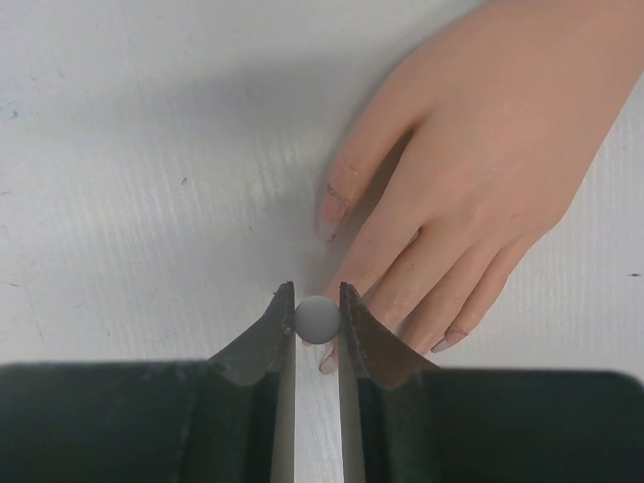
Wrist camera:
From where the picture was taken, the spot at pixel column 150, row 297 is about 186 mm away.
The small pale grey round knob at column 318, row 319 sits 129 mm from the camera.
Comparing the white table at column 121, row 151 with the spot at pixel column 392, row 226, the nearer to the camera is the spot at pixel column 392, row 226.
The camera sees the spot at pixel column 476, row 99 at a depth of 133 mm.
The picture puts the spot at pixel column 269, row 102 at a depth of 167 mm.
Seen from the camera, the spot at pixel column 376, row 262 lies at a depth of 154 mm.
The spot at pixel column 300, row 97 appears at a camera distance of 167 mm.
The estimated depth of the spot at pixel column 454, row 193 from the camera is 139 mm.
